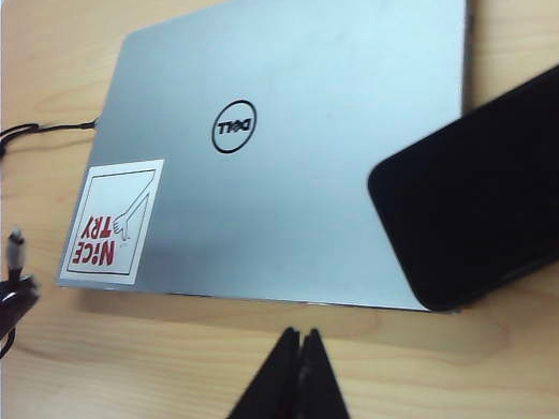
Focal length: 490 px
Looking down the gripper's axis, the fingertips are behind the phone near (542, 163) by 0.129 m.
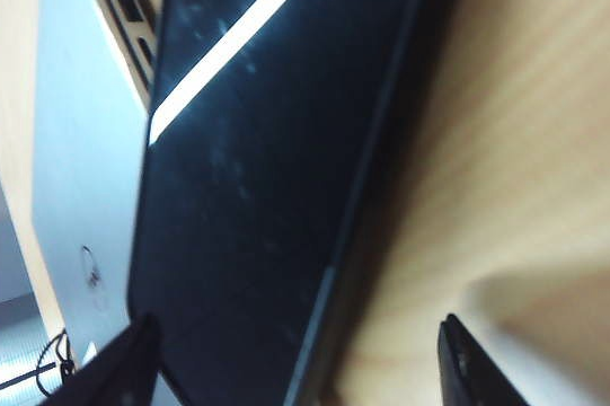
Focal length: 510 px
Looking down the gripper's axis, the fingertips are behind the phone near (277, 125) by 0.036 m.
